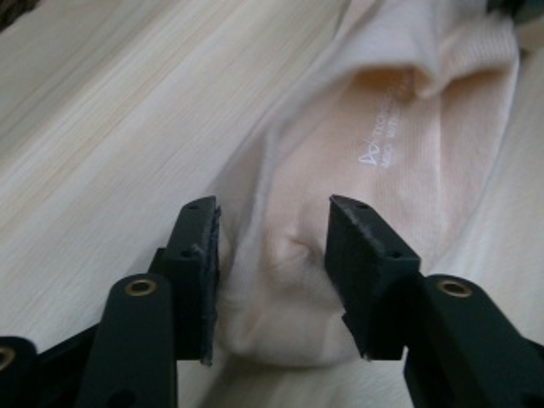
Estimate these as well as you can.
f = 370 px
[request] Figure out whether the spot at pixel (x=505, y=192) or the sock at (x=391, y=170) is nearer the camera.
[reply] sock at (x=391, y=170)
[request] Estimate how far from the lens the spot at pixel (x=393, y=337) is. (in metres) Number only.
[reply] 0.077
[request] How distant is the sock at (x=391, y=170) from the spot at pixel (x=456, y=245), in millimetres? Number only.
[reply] 36
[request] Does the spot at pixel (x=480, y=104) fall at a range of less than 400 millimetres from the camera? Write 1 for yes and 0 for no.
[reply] 1
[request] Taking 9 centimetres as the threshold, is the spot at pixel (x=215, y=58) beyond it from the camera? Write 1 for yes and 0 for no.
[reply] 1
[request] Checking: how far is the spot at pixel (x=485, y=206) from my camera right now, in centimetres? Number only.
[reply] 14.3
